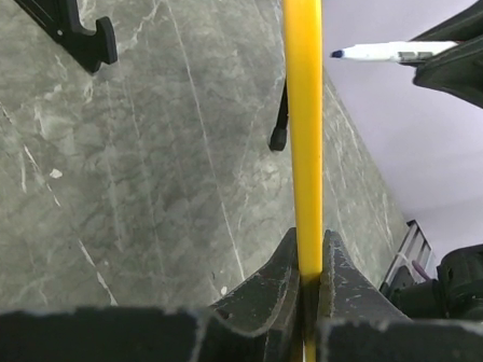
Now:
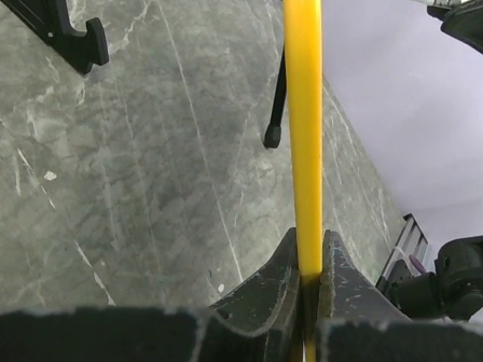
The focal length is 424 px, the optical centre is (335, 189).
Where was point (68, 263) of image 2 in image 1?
[71, 262]
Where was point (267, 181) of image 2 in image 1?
[272, 184]
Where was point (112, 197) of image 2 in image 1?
[117, 197]
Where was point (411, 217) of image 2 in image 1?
[414, 223]
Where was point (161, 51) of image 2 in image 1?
[169, 51]
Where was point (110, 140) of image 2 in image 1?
[116, 139]
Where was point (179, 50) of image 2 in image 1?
[187, 50]
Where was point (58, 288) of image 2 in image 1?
[61, 287]
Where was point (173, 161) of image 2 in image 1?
[178, 161]
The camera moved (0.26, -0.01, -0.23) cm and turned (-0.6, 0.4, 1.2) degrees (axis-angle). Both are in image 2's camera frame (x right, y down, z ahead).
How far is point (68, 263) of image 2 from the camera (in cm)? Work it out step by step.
Match in image 1: (71, 262)
Lens distortion: small
Corrected for the turn = (71, 262) rotated by (0.6, -0.4, -1.2) degrees = (69, 263)
Disparity in x = 69 - 68 = 1 px, too small to triangulate
Depth: about 23.9 cm
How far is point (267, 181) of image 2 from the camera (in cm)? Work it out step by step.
Match in image 1: (272, 184)
Lens distortion: small
Corrected for the turn = (272, 184) rotated by (0.6, -0.4, -1.2) degrees = (269, 181)
Disparity in x = 269 - 267 = 2 px, too small to triangulate
Depth: about 45.8 cm
